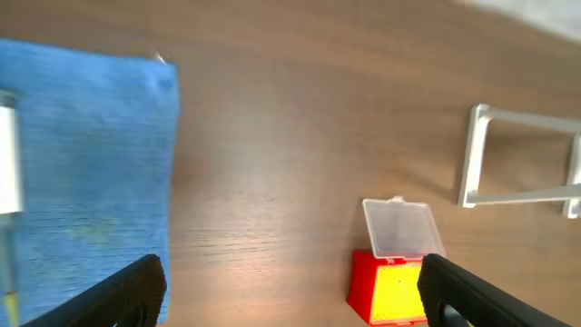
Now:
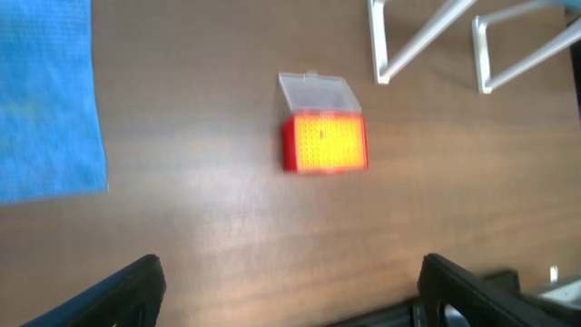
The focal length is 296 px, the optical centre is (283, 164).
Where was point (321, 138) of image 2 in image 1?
[399, 288]
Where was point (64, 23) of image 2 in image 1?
[146, 136]
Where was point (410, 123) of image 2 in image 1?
[483, 247]
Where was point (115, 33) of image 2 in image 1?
[199, 146]
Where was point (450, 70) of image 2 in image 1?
[537, 187]
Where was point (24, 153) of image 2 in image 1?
[86, 287]
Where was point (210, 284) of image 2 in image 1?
out of view
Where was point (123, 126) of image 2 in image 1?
[191, 255]
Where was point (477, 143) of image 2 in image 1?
[545, 268]
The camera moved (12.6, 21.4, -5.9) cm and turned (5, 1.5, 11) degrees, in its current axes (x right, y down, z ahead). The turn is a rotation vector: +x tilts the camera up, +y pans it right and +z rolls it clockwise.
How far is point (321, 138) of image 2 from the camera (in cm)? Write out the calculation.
Same point in image 1: (399, 288)
Lens distortion: small
Without the rotation = (399, 288) rotated by (-5, -1.5, -11) degrees = (419, 293)
Parallax in y = 293 − 138 = 155 px
Pixels from centre = 293 − 164 = 129 px
Depth = (focal length × move down − pixels from centre × move ahead) ÷ parallax = (296 × 21.4 − 129 × (-5.9)) ÷ 155 = (6334.4 − (-761.1)) ÷ 155 = 7095.5 ÷ 155 = 45.8 cm
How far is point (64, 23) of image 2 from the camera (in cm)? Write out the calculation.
Same point in image 1: (146, 136)
Lens distortion: small
Without the rotation = (146, 136) rotated by (-5, -1.5, -11) degrees = (136, 189)
Parallax in y = 189 − 23 = 166 px
Pixels from centre = 189 − 164 = 25 px
Depth = (focal length × move down − pixels from centre × move ahead) ÷ parallax = (296 × 21.4 − 25 × (-5.9)) ÷ 166 = (6334.4 − (-147.5)) ÷ 166 = 6481.9 ÷ 166 = 39.0 cm
